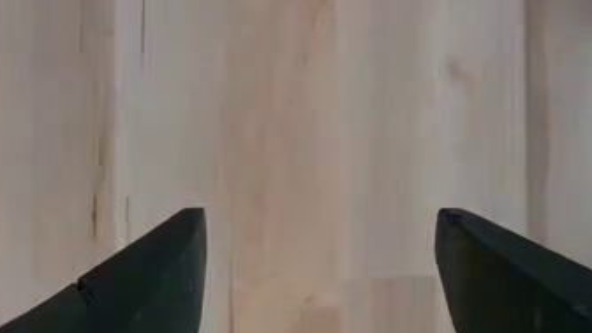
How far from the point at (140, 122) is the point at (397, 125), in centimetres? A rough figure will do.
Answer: Around 11 centimetres.
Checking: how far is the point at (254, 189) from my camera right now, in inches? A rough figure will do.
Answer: Maybe 9 inches.
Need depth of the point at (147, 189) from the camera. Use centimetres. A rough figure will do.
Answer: About 22 centimetres from the camera.
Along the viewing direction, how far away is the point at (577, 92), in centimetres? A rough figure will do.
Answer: The camera is 26 centimetres from the point at (577, 92).
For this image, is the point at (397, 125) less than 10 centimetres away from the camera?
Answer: Nope
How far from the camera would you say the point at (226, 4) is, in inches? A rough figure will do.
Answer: The camera is 9 inches from the point at (226, 4).
